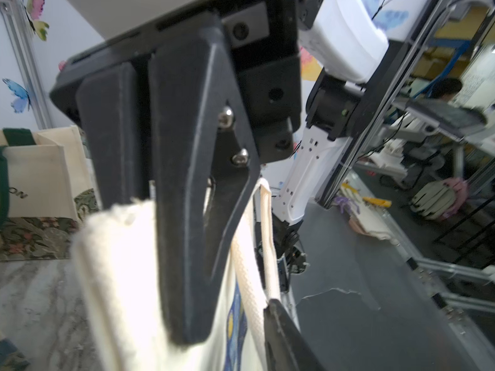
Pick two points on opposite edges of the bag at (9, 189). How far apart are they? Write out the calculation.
Actual span ≈ 24.3 cm
Endpoints: (9, 129), (9, 259)
Span in the image = 259 − 129 = 130 px
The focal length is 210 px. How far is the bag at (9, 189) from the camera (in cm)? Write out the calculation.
Depth = focal length × actual span / span in the image = 210 × 24.3 / 130 = 39.3 cm
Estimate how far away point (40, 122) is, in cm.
68.0
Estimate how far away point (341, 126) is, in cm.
32.2
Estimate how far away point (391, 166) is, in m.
1.211
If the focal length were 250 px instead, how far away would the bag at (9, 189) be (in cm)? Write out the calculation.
Depth = focal length × actual span / span in the image = 250 × 24.3 / 130 = 46.7 cm
